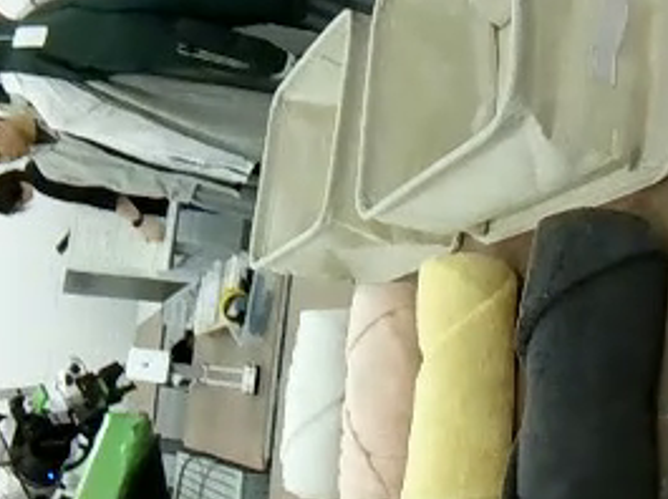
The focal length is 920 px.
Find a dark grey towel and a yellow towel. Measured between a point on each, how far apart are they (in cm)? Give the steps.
Dark grey towel: at (586, 464), depth ≈ 49.3 cm
Yellow towel: at (462, 429), depth ≈ 65.0 cm
Gap in the image plane ≈ 6.7 cm
Depth gap = 65.0 - 49.3 = 15.7 cm
Total distance = √(gap in the image plane² + depth gap²) = √(6.7² + 15.7²) = 17.1 cm
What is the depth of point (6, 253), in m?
5.079
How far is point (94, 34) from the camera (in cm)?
200.0
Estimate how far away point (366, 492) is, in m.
0.778
